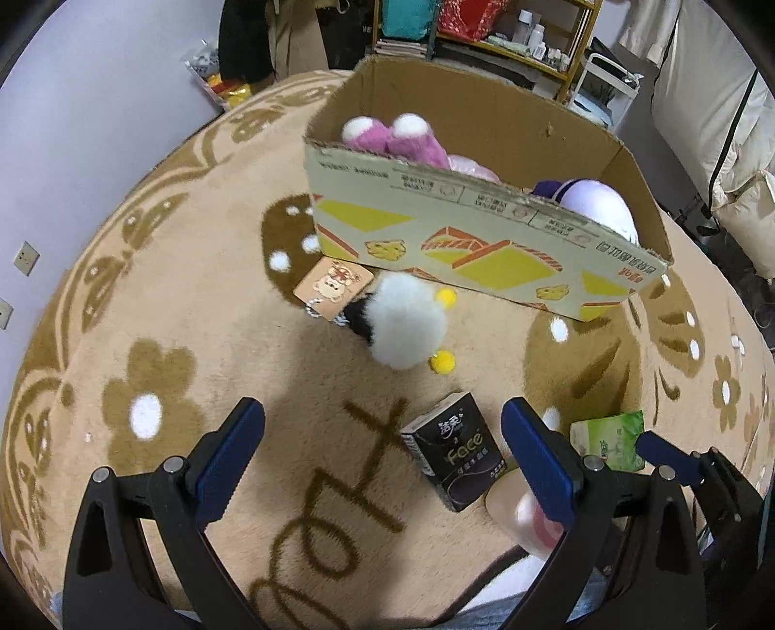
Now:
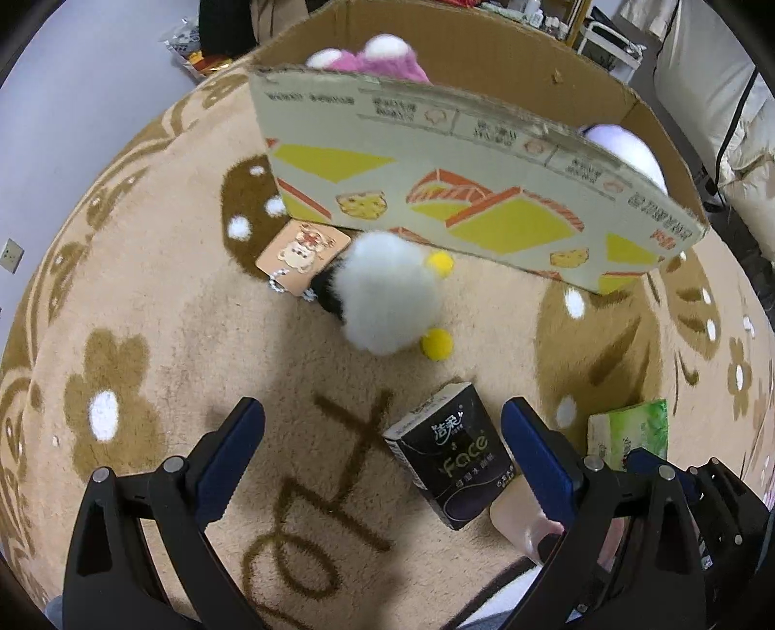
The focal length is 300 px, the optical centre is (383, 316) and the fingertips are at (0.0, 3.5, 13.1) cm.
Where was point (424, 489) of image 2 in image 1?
[432, 475]
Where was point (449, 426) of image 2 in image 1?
[452, 424]
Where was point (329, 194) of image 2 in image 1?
[359, 239]
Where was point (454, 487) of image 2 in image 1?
[456, 474]
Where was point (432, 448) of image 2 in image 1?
[438, 441]
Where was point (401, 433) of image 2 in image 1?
[415, 428]
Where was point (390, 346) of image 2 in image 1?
[406, 363]
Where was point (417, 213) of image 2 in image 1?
[429, 258]
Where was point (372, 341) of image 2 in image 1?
[392, 359]
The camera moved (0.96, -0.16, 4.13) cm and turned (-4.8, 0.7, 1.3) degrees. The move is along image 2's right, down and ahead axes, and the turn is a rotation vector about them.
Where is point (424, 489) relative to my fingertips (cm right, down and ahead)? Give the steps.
Same point in image 1: (432, 475)
Lens distortion: noticeable, but triangulation still works here
Corrected for the turn = (432, 475) rotated by (4.8, -0.7, -1.3) degrees = (430, 443)
Parallax in y = 443 - 489 = -46 px
Pixels from centre = 443 - 316 = 127 px
Depth = (focal length · move down - pixels from centre · move ahead) / parallax = (300 · (-0.16) - 127 · 4.13) / (-46) = (-48 - 524.51) / (-46) = -572.51 / (-46) = 12.4 cm
Right of the camera ≈ 2.0 cm
Down from the camera ≈ 8.1 cm
From the fingertips = (right, down, depth) - fingertips = (2.0, 8.1, 12.4) - (0.0, 3.5, 13.1) = (2.0, 4.6, -0.7) cm
Would the fingertips close on that exact spot? no
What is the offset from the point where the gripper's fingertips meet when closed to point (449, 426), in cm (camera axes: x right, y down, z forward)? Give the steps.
Same point in image 1: (452, 424)
Lens distortion: small
Corrected for the turn = (452, 424) rotated by (4.8, -0.7, -1.3) degrees = (449, 395)
Parallax in y = 395 - 426 = -31 px
Pixels from centre = 395 - 316 = 79 px
Depth = (focal length · move down - pixels from centre · move ahead) / parallax = (300 · (-0.16) - 79 · 4.13) / (-31) = (-48 - 326.27) / (-31) = -374.27 / (-31) = 12.1 cm
Right of the camera ≈ 2.9 cm
Down from the camera ≈ 4.7 cm
From the fingertips = (right, down, depth) - fingertips = (2.9, 4.7, 12.1) - (0.0, 3.5, 13.1) = (2.9, 1.2, -1.0) cm
Would the fingertips close on that exact spot? maybe
